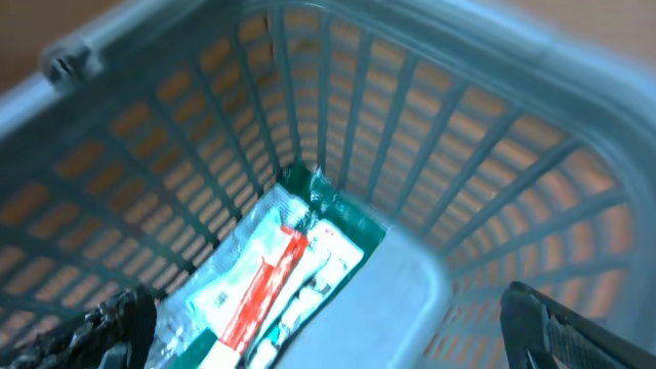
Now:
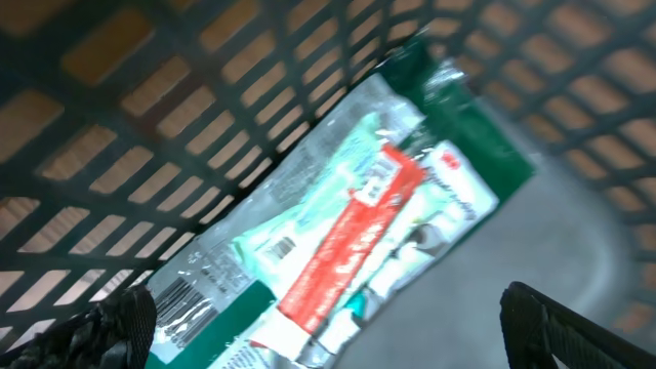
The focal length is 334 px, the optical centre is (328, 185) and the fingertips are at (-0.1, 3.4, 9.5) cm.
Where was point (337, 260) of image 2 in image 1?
[255, 302]
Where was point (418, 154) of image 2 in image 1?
[306, 229]
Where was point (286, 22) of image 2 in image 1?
[209, 167]
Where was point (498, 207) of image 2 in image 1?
[365, 258]
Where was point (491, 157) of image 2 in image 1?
[355, 226]
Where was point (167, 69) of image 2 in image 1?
[146, 198]
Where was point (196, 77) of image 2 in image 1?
[161, 200]
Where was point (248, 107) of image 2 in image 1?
[192, 212]
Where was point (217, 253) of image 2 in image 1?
[178, 312]
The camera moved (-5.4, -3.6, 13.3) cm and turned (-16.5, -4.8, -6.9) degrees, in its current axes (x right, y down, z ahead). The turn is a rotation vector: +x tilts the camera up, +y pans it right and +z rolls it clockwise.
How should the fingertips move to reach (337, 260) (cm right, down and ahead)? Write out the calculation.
Same point in image 1: (255, 302)
Lens distortion: small
Without the rotation = (255, 302) rotated by (16.5, 4.8, 6.9) degrees = (280, 193)
Parallax in y = 193 − 260 = -67 px
Pixels from centre = 193 − 185 = 8 px
Depth = (focal length × move down − pixels from centre × move ahead) / parallax = (334 × (-3.6) − 8 × 13.3) / (-67) = (-1202.4 − 106.4) / (-67) = -1308.8 / (-67) = 19.5 cm
Right of the camera = (x − centre x) × depth / focal length = (337 − 328) × 19.5 / 334 = 0.5 cm
Down from the camera = (y − centre y) × depth / focal length = (260 − 185) × 19.5 / 334 = 4.4 cm
From the fingertips = (right, down, depth) − fingertips = (0.5, 4.4, 19.5) − (-0.1, 3.4, 9.5) = (0.6, 1.0, 10.0) cm
Between the fingers? no
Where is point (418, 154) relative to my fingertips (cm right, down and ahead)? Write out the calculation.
Same point in image 1: (306, 229)
Lens distortion: small
Without the rotation = (306, 229) rotated by (16.5, 4.8, 6.9) degrees = (335, 131)
Parallax in x = 335 − 418 = -83 px
Pixels from centre = 335 − 328 = 7 px
Depth = (focal length × move right − pixels from centre × move ahead) / parallax = (334 × (-5.4) − 7 × 13.3) / (-83) = (-1803.6 − 93.1) / (-83) = -1896.7 / (-83) = 22.9 cm
Right of the camera = (x − centre x) × depth / focal length = (418 − 328) × 22.9 / 334 = 6.2 cm
Down from the camera = (y − centre y) × depth / focal length = (154 − 185) × 22.9 / 334 = -2.1 cm
From the fingertips = (right, down, depth) − fingertips = (6.2, -2.1, 22.9) − (-0.1, 3.4, 9.5) = (6.3, -5.5, 13.4) cm
Between the fingers? no
